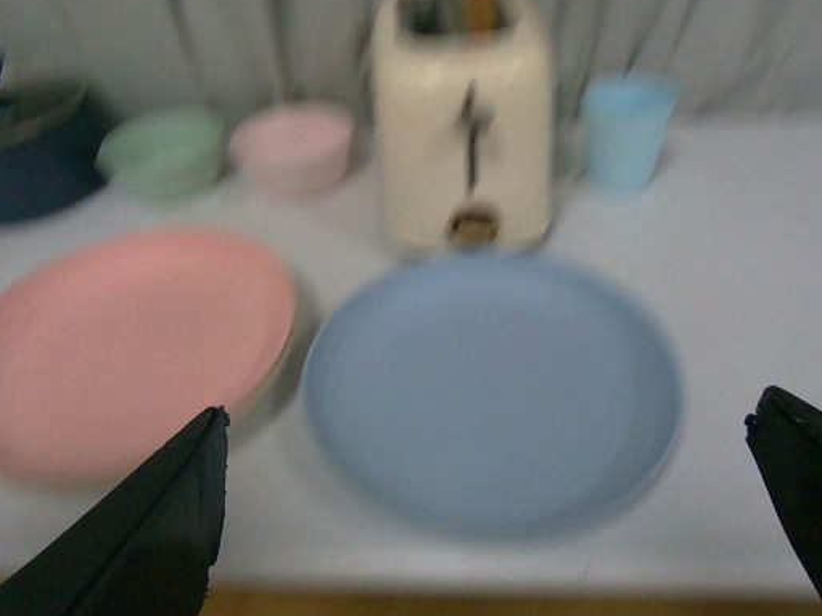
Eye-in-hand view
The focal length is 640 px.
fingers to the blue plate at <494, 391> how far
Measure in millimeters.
309

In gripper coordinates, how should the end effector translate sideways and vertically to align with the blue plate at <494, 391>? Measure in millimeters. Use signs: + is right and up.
43, -199

